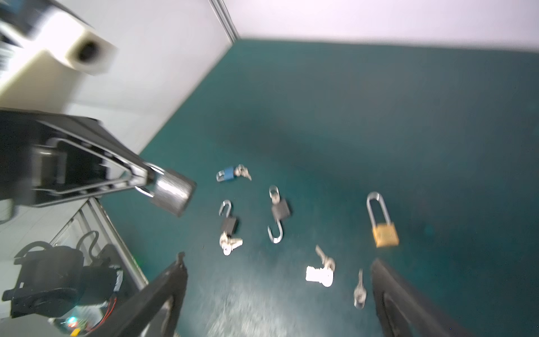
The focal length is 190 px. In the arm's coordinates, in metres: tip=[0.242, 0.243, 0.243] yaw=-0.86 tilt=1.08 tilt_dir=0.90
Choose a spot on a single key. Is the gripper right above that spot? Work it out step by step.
Single key: at (360, 288)
Where the gripper would land: (329, 286)
Error right in the picture ~ 0.042 m
Error up in the picture ~ -0.003 m
Picture right, in the arm's axes = (cos(yaw), sin(yaw)) = (cos(-0.86), sin(-0.86)) = (0.652, -0.758)
Picture up, in the arm's axes = (-sin(yaw), cos(yaw)) = (0.758, 0.652)
Move = error right * picture right + error up * picture up = 0.042 * (0.652, -0.758) + (-0.003) * (0.758, 0.652) = (0.025, -0.034) m
New position = tip + move = (0.242, 0.243) + (0.025, -0.034) = (0.267, 0.209) m
Length of the move = sqrt(0.025**2 + (-0.034)**2) = 0.042 m
Lined up (within 0.02 m)? 0.042 >= 0.02, so no
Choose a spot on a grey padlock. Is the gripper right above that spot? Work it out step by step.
Grey padlock: at (173, 192)
Where the gripper would land: (329, 286)
Error right in the picture ~ -0.098 m
Error up in the picture ~ 0.059 m
Picture right, in the arm's axes = (cos(yaw), sin(yaw)) = (cos(-0.86), sin(-0.86)) = (0.652, -0.758)
Picture up, in the arm's axes = (-sin(yaw), cos(yaw)) = (0.758, 0.652)
Move = error right * picture right + error up * picture up = -0.098 * (0.652, -0.758) + 0.059 * (0.758, 0.652) = (-0.019, 0.113) m
New position = tip + move = (0.242, 0.243) + (-0.019, 0.113) = (0.223, 0.356) m
Length of the move = sqrt((-0.019)**2 + 0.113**2) = 0.115 m
Lined up (within 0.02 m)? 0.115 >= 0.02, so no
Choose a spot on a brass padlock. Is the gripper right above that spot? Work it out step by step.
Brass padlock: at (385, 233)
Where the gripper would land: (329, 286)
Error right in the picture ~ 0.090 m
Error up in the picture ~ 0.060 m
Picture right, in the arm's axes = (cos(yaw), sin(yaw)) = (cos(-0.86), sin(-0.86)) = (0.652, -0.758)
Picture up, in the arm's axes = (-sin(yaw), cos(yaw)) = (0.758, 0.652)
Move = error right * picture right + error up * picture up = 0.090 * (0.652, -0.758) + 0.060 * (0.758, 0.652) = (0.104, -0.029) m
New position = tip + move = (0.242, 0.243) + (0.104, -0.029) = (0.346, 0.214) m
Length of the move = sqrt(0.104**2 + (-0.029)**2) = 0.108 m
Lined up (within 0.02 m)? 0.108 >= 0.02, so no
